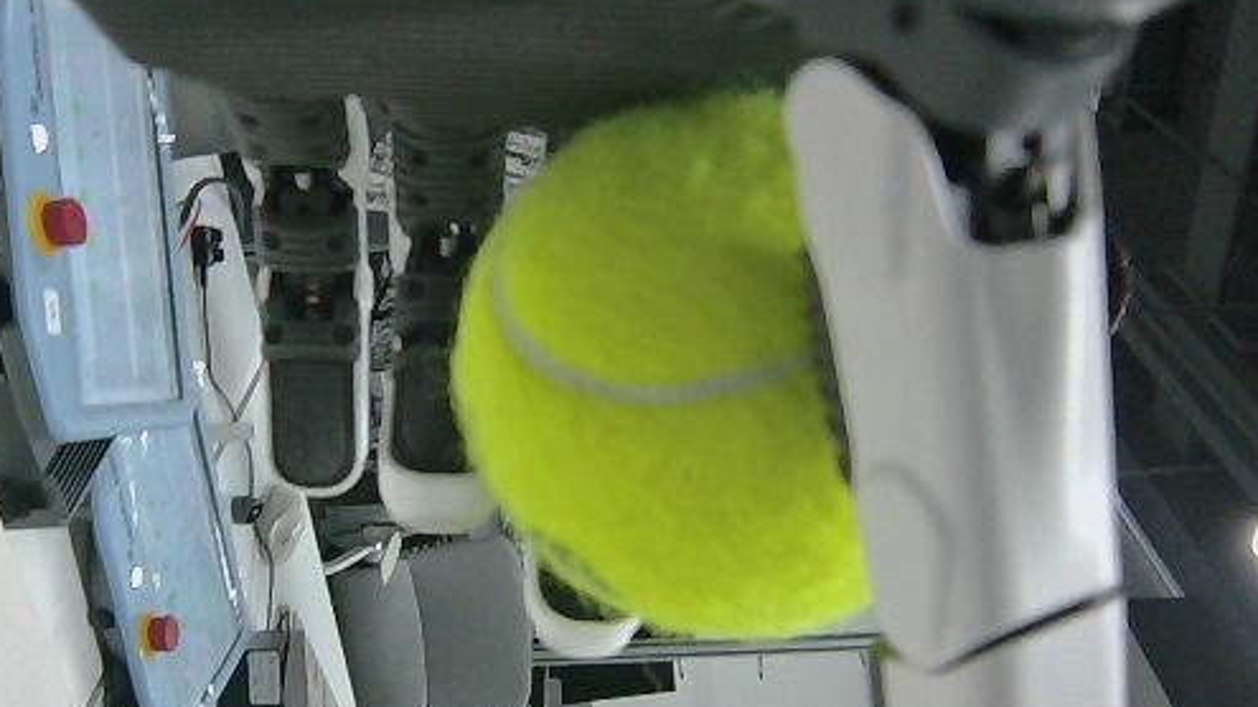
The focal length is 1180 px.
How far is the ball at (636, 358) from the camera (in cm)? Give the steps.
Physical size ≈ 4.7 cm
Opposite edges: (594, 125), (686, 630)
Size in pixels = √((686 − 594)² + (630 − 125)²) = 513 px
Distance = focal length × physical size / size in pixels = 1180 × 4.7 / 513 = 10.8 cm
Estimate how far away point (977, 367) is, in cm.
7.3
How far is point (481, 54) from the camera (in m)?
0.093
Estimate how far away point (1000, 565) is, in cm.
7.7
